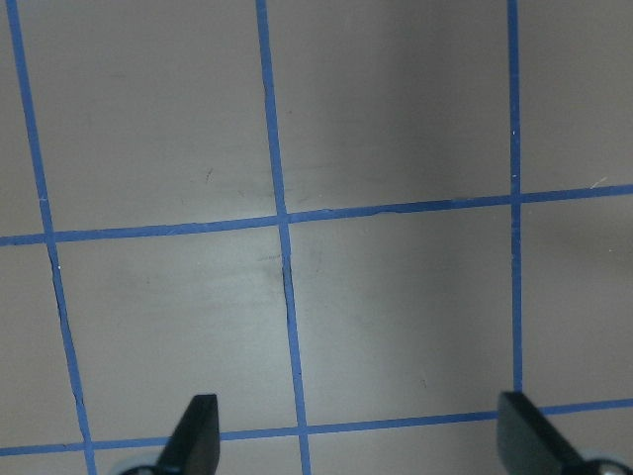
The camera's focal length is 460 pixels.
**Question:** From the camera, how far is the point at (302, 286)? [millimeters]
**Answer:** about 482 millimeters

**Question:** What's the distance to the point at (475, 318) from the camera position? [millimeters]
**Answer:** about 489 millimeters

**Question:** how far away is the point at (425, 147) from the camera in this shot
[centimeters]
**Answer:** about 46.0 centimeters

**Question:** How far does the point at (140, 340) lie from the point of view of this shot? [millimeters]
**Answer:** about 491 millimeters

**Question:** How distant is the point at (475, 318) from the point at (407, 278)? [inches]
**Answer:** about 3.4 inches

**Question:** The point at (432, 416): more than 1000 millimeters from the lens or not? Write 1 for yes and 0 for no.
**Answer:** 0

